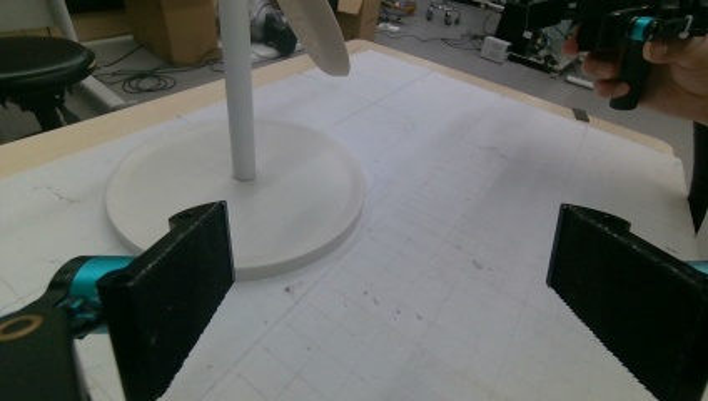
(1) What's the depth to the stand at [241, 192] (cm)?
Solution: 29.7 centimeters
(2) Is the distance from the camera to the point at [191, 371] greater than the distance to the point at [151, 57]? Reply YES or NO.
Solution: NO
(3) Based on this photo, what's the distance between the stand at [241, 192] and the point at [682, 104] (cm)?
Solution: 40.8 centimeters
